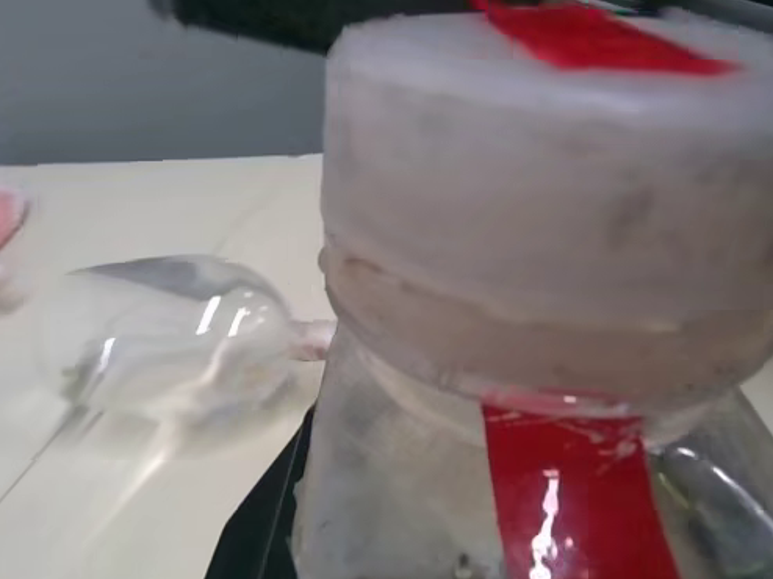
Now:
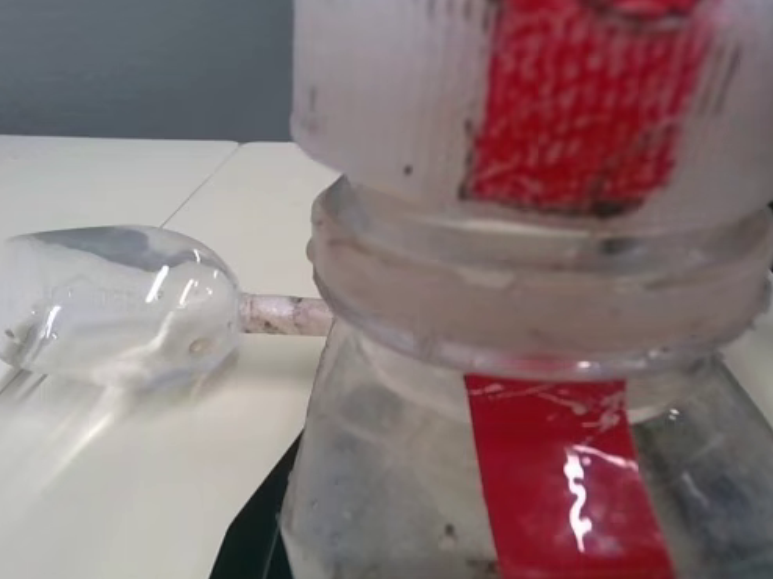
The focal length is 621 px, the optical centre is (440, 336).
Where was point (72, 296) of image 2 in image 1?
[126, 330]
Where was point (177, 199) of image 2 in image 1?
[230, 221]
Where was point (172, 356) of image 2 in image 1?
[224, 388]
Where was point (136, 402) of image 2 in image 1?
[191, 437]
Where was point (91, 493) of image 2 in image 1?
[148, 533]
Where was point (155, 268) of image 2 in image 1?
[206, 298]
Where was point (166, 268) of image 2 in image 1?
[217, 298]
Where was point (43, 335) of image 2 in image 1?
[98, 370]
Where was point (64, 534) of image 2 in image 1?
[122, 577]
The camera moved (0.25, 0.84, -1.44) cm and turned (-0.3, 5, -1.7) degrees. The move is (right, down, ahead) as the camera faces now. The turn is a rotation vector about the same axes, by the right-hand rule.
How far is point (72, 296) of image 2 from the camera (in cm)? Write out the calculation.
In image 1: (126, 330)
Lens distortion: small
Corrected for the turn = (126, 330) rotated by (0.3, -5, 1.7) degrees = (55, 316)
Parallax in y = 316 - 296 = 20 px
Pixels from centre = 316 - 336 = -20 px
Depth = (focal length · move down - pixels from centre · move ahead) / parallax = (621 · 0.84 - (-20) · (-1.44)) / 20 = (521.64 - 28.8) / 20 = 492.84 / 20 = 24.6 cm
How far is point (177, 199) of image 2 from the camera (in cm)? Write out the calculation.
In image 1: (230, 221)
Lens distortion: small
Corrected for the turn = (230, 221) rotated by (0.3, -5, 1.7) degrees = (171, 206)
Parallax in y = 206 - 199 = 7 px, too small to triangulate
Estimated depth ≈ 46.9 cm
